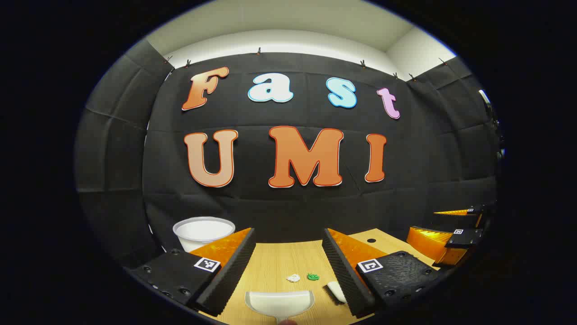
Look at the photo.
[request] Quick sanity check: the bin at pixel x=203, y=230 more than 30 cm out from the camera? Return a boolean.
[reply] true
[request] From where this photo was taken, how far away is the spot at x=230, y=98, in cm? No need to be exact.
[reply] 52 cm
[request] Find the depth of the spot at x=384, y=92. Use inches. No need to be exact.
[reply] 23 in
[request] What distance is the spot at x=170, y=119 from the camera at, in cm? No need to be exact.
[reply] 49 cm
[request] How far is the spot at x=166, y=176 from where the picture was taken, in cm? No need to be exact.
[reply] 45 cm
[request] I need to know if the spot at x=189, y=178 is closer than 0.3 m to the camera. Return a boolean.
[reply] false
